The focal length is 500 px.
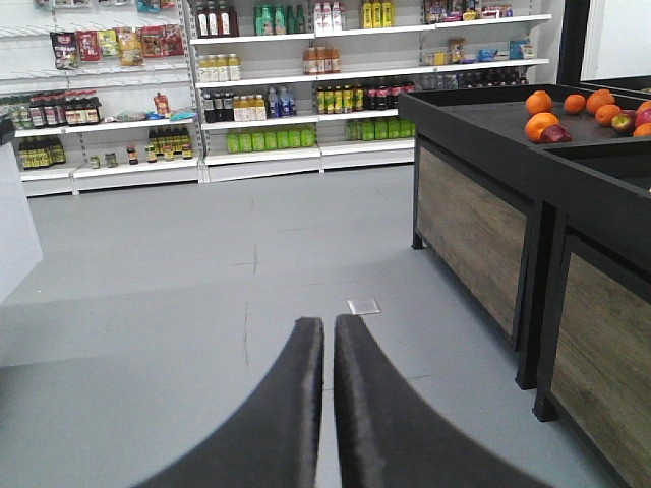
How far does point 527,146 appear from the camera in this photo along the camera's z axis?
124.1 centimetres

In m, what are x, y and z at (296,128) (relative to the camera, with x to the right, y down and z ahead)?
(-0.230, -0.810, 4.131)

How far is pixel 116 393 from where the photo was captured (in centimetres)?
162.7

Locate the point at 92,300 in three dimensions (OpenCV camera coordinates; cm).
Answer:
(-102.1, 32.2, 222.9)

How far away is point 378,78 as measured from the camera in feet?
13.634

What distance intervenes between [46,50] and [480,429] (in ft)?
13.116

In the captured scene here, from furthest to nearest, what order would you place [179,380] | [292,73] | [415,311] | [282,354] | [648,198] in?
[292,73], [415,311], [179,380], [648,198], [282,354]

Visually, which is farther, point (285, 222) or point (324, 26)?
point (324, 26)

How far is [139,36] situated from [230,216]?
1.739 meters

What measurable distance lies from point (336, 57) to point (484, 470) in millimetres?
4180

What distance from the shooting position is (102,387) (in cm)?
165.9

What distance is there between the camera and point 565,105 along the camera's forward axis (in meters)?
2.022

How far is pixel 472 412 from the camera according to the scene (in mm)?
1453

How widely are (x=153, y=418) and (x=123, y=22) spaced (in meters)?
3.324

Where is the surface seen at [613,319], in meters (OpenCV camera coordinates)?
(0.595, 0.191, 1.045)

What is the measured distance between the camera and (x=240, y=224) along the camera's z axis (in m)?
3.041

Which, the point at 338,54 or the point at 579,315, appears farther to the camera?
the point at 338,54

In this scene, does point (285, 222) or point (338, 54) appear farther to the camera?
point (338, 54)

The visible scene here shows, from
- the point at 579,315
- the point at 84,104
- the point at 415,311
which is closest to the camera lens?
the point at 579,315

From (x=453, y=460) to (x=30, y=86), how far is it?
15.099 feet

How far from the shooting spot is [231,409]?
152.8 cm

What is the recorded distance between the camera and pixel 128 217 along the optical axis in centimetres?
327.9

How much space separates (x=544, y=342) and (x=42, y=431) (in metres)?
1.440
